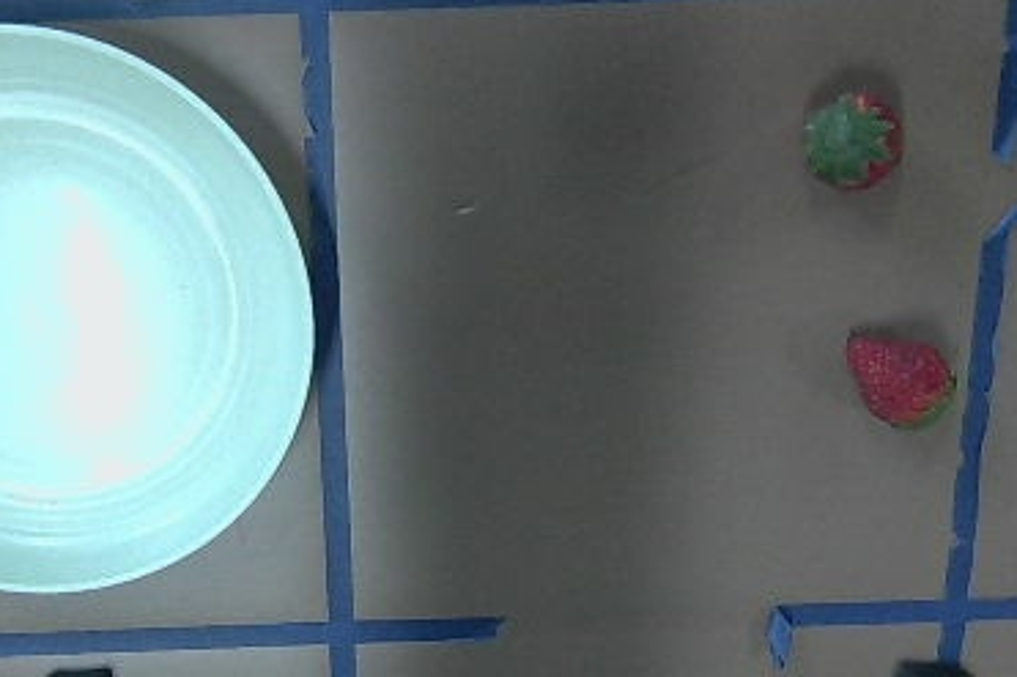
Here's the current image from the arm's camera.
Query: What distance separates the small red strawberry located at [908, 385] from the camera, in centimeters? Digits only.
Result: 45
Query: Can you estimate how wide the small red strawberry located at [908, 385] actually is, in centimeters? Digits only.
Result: 3
